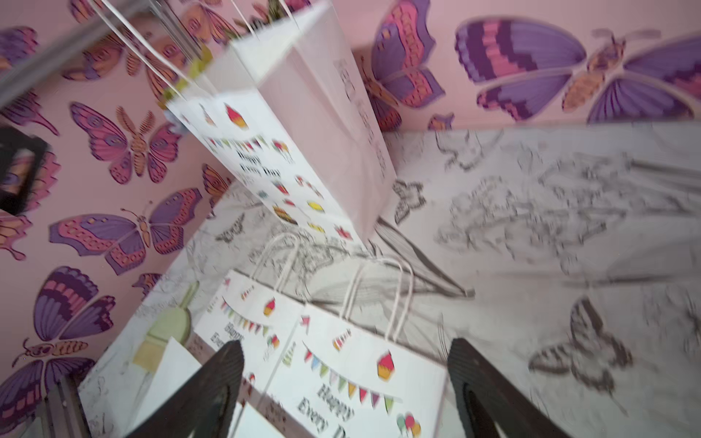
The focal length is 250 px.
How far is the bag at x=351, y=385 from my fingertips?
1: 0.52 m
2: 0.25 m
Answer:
2
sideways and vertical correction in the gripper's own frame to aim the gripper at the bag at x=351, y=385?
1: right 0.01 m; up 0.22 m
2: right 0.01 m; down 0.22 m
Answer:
2
